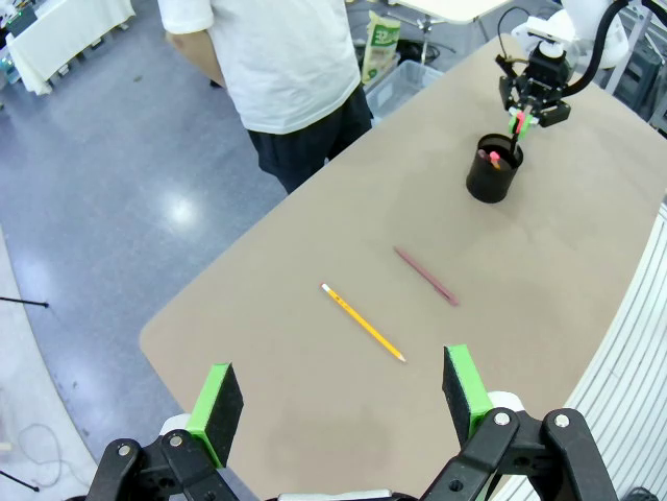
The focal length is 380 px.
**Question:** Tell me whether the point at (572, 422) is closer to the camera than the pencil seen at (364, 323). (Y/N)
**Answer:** Y.

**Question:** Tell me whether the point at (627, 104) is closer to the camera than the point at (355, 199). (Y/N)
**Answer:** N.

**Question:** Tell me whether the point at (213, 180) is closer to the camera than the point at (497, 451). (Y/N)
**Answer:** N.

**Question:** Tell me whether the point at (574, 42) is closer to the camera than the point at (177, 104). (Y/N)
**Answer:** Y.

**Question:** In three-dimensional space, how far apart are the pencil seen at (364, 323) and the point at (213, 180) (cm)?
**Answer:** 161cm.

